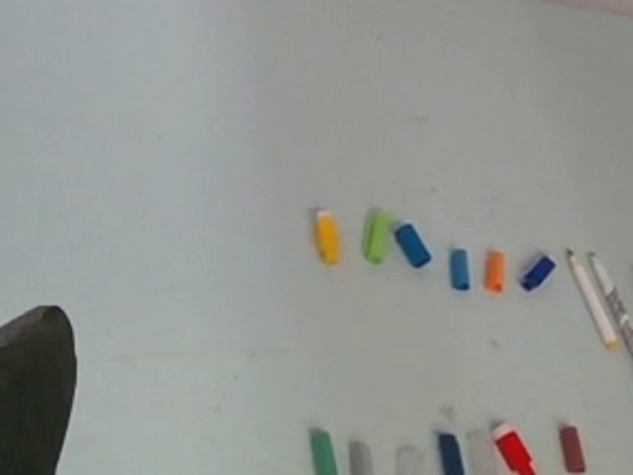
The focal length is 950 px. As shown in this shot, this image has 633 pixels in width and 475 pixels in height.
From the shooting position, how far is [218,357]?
2.010ft

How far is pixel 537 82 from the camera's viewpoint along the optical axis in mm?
847

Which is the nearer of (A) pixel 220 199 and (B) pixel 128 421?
(B) pixel 128 421

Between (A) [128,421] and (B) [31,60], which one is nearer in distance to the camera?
(A) [128,421]

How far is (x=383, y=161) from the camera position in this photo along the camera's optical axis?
2.430 ft

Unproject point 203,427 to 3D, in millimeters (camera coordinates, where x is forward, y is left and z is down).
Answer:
(584, 68, 115)

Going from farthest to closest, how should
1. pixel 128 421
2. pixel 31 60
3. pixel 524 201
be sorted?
pixel 524 201 > pixel 31 60 > pixel 128 421

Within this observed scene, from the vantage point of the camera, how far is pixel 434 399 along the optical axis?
0.641m

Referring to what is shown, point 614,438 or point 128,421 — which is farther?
point 614,438

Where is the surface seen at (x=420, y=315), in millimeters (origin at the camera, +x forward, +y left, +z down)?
(674, -75, 55)

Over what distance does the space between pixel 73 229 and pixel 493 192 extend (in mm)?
329

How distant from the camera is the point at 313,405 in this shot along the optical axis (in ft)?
2.010

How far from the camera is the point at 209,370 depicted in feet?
1.987

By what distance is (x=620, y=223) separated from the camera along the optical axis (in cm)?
78.2

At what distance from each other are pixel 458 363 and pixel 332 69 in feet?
0.887

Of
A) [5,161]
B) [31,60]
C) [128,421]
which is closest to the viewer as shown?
[128,421]

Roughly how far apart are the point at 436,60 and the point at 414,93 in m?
0.049

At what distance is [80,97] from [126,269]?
14.3 centimetres

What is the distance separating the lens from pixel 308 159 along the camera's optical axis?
0.721 metres

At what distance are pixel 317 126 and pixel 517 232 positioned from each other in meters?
0.179

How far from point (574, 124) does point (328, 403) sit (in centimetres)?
37.4

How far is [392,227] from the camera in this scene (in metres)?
0.708

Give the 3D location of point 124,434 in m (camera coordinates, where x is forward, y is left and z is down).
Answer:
(0.569, 0.113, 0.116)
